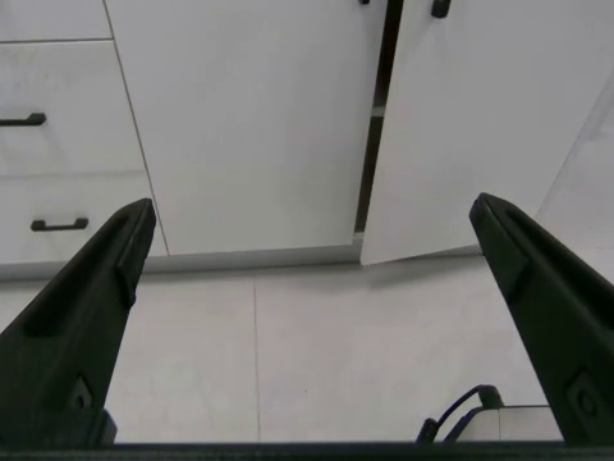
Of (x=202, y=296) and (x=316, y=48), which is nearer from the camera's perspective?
(x=316, y=48)

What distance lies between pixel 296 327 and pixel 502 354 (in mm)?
402

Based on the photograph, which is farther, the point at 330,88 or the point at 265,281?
the point at 265,281

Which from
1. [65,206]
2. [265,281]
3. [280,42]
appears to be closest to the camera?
[280,42]

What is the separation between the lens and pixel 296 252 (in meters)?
0.93

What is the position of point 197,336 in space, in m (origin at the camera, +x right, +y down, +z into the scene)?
(-0.216, 0.210, 0.822)

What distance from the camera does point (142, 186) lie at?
728mm

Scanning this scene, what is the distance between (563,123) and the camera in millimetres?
727

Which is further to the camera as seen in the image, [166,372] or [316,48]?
[166,372]

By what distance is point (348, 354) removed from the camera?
80.9cm

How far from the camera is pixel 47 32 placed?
560mm

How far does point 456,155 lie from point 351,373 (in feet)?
1.43

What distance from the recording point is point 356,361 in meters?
0.80

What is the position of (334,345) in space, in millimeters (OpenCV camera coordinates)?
(54, 225, 822)

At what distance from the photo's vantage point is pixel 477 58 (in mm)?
643

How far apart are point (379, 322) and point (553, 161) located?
438 mm

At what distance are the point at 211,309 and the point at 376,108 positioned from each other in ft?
1.67

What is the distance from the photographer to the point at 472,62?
0.65 metres

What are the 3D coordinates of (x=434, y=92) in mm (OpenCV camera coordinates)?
(199, -215, 671)

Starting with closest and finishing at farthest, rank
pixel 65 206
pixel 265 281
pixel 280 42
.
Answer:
1. pixel 280 42
2. pixel 65 206
3. pixel 265 281

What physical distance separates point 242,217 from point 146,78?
0.29 m

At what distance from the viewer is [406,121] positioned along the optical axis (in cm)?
69.6

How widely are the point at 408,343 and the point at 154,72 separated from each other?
660 mm
